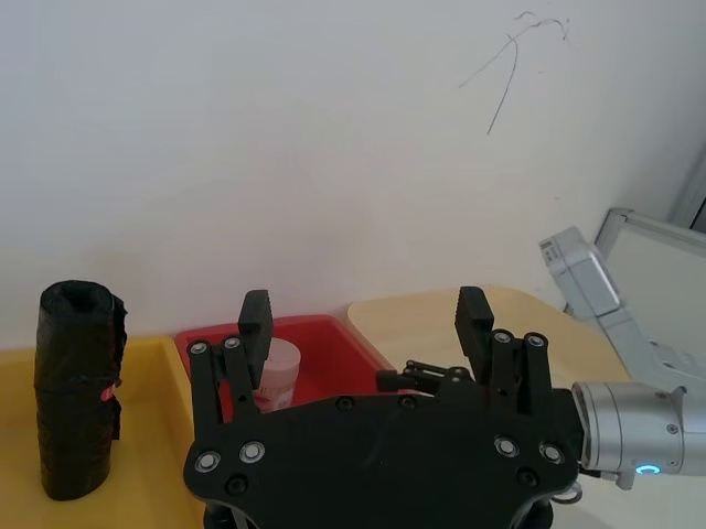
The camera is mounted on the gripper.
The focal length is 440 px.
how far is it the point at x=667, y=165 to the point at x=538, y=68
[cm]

61.1 centimetres.

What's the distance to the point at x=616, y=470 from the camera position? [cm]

26.7 centimetres.

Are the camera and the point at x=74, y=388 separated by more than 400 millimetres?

No.

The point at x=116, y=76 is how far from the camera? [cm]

30.6 centimetres.

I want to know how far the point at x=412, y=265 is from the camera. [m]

0.589 metres.

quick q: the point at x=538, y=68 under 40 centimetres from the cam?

No.

